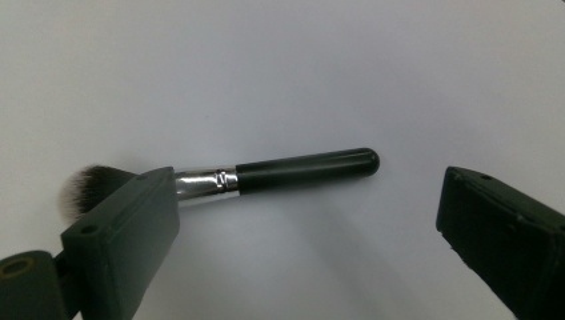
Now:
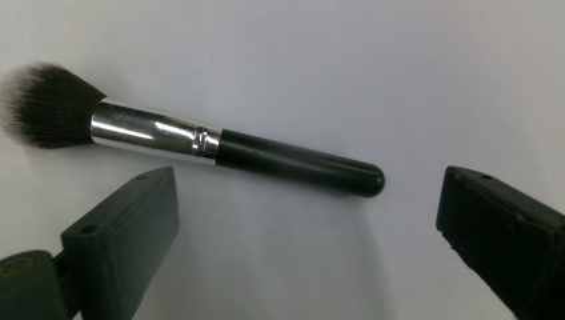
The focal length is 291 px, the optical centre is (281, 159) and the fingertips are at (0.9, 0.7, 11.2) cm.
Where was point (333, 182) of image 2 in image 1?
[336, 173]
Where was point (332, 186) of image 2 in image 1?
[333, 177]
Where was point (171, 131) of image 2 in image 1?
[195, 181]
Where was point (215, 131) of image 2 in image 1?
[230, 168]
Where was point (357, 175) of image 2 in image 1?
[354, 161]
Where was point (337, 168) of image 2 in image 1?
[335, 161]
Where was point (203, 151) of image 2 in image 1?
[226, 187]
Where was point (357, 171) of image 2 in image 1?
[352, 157]
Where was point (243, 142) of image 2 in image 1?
[255, 168]
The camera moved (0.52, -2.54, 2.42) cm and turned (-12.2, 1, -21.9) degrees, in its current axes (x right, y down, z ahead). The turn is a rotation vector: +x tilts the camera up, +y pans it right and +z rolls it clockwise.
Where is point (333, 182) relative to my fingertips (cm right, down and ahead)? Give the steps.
In image 1: (336, 173)
Lens distortion: small
Without the rotation = (336, 173) rotated by (12.2, -1, 21.9) degrees = (334, 131)
Parallax in y = 131 - 182 = -51 px
Pixels from centre = 131 - 159 = -28 px
Depth = (focal length * move down - pixels from centre * move ahead) / parallax = (291 * (-2.54) - (-28) * 2.42) / (-51) = (-739.14 - (-67.76)) / (-51) = -671.38 / (-51) = 13.2 cm
Right of the camera = (x - centre x) * depth / focal length = (333 - 281) * 13.2 / 291 = 2.4 cm
Down from the camera = (y - centre y) * depth / focal length = (182 - 159) * 13.2 / 291 = 1.0 cm
Offset = (right, down, depth) - fingertips = (2.4, 1.0, 13.2) - (0.9, 0.7, 11.2) = (1.5, 0.3, 2.0) cm
Between the fingers? no
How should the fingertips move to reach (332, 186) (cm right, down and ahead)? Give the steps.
In image 1: (333, 177)
Lens distortion: small
Without the rotation = (333, 177) rotated by (12.2, -1, 21.9) degrees = (329, 134)
Parallax in y = 134 - 186 = -52 px
Pixels from centre = 134 - 159 = -25 px
Depth = (focal length * move down - pixels from centre * move ahead) / parallax = (291 * (-2.54) - (-25) * 2.42) / (-52) = (-739.14 - (-60.5)) / (-52) = -678.64 / (-52) = 13.1 cm
Right of the camera = (x - centre x) * depth / focal length = (332 - 281) * 13.1 / 291 = 2.3 cm
Down from the camera = (y - centre y) * depth / focal length = (186 - 159) * 13.1 / 291 = 1.2 cm
Offset = (right, down, depth) - fingertips = (2.3, 1.2, 13.1) - (0.9, 0.7, 11.2) = (1.4, 0.5, 1.9) cm
Between the fingers? no
